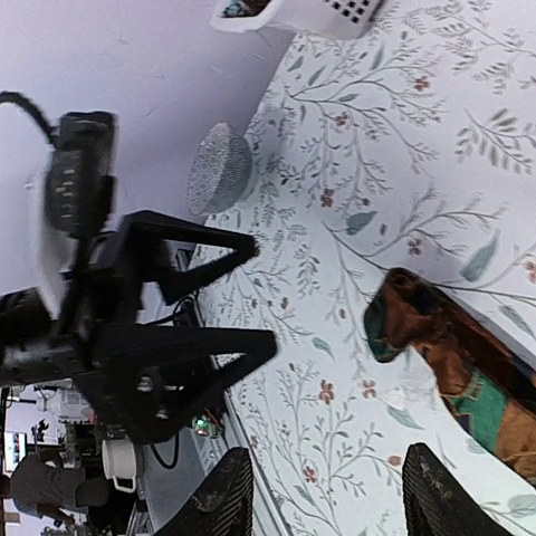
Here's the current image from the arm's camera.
wrist-cam gripper alignment to the basket seen at <341, 19> (mm):
17 right; 163 up
lateral gap from the gripper to the patterned cloth seen at <519, 415> (mm):
92 right
the patterned cloth seen at <519, 415> range from camera (mm):
154
gripper advance needed to reach the basket seen at <341, 19> (mm):
301
